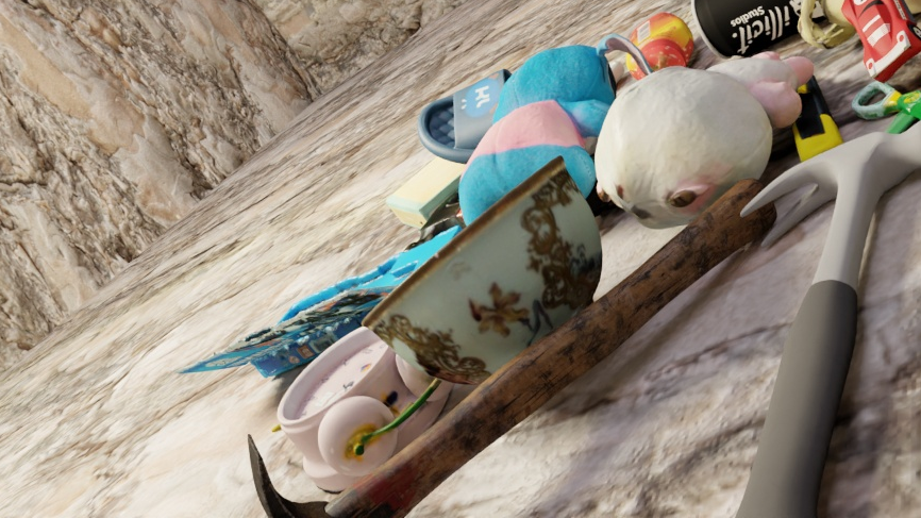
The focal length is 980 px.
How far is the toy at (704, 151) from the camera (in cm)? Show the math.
Opposite edges: (605, 117), (798, 117)
True size ≈ 13.3 cm
Size in pixels = 798 − 605 = 193 px
Depth = focal length × true size / size in pixels = 980 × 13.3 / 193 = 67.5 cm
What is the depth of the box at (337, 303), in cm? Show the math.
Opposite edges: (212, 371), (458, 226)
True size ≈ 25.8 cm
Size in pixels = √((458 − 212)² + (371 − 226)²) = 286 px
Depth = focal length × true size / size in pixels = 980 × 25.8 / 286 = 88.4 cm
